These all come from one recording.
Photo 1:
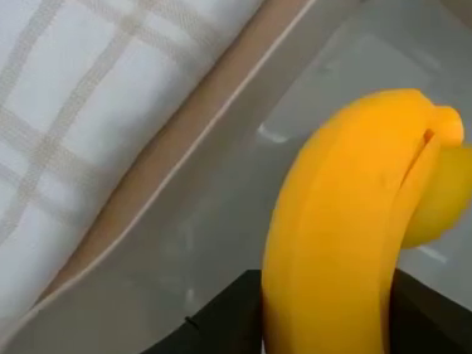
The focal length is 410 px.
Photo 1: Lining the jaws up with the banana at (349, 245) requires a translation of 0.003 m right and 0.022 m up.
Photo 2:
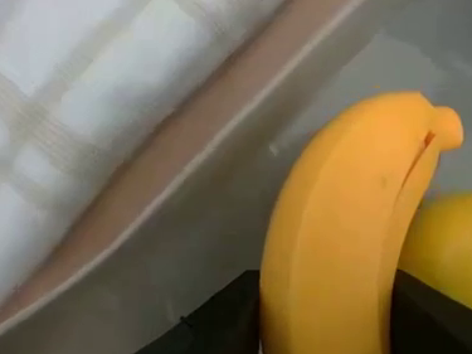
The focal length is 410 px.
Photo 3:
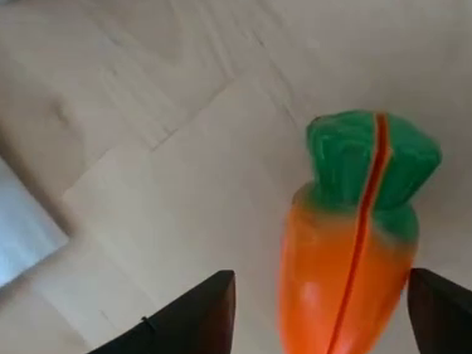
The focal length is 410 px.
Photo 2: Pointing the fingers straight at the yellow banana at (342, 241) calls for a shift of 0.001 m right and 0.024 m up.
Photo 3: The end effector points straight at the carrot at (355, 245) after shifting 0.007 m right and 0.014 m up.
